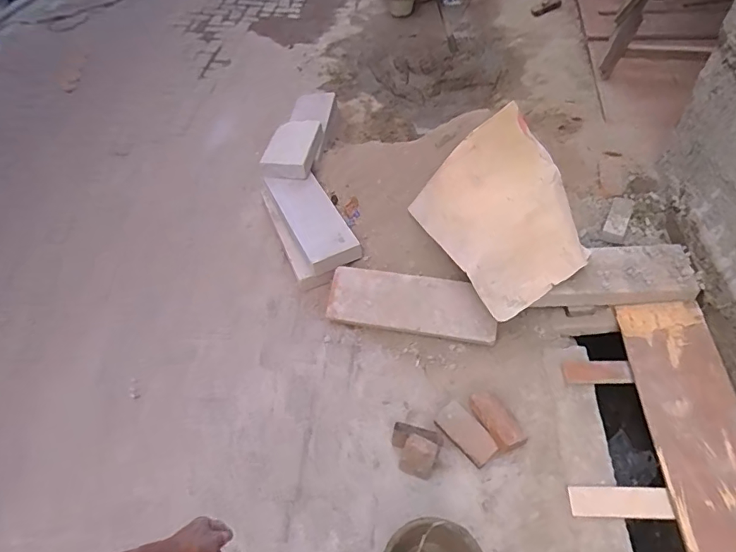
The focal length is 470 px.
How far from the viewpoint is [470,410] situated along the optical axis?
1.442 metres

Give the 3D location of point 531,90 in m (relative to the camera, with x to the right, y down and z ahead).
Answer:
(0.826, -0.934, 2.364)

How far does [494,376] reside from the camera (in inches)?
59.13

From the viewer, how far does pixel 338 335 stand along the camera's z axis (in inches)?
63.83

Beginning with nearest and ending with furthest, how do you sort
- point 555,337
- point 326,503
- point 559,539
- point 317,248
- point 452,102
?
1. point 559,539
2. point 326,503
3. point 555,337
4. point 317,248
5. point 452,102

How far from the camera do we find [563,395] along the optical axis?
1.410 m

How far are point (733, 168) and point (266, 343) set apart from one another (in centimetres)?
148.0

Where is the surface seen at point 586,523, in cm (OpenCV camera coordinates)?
(56.2, 63.4, 120.0)

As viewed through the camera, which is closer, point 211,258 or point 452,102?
point 211,258

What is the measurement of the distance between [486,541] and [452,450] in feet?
0.812

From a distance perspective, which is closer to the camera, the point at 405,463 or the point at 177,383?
the point at 405,463

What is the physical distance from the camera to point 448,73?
2.512 m

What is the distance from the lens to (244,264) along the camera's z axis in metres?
1.972

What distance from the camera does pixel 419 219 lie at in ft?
5.269

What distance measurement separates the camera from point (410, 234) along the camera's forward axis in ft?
5.491

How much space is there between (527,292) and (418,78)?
157.4 centimetres

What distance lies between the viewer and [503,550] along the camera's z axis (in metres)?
1.219

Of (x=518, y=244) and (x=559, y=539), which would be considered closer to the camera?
(x=559, y=539)

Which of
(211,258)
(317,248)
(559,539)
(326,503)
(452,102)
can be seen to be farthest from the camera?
(452,102)

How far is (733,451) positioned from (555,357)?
49.6cm

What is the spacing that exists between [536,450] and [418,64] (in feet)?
6.892

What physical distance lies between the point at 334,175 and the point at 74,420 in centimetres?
123.1

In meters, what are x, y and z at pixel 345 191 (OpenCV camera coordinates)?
(-0.089, -0.339, 1.898)
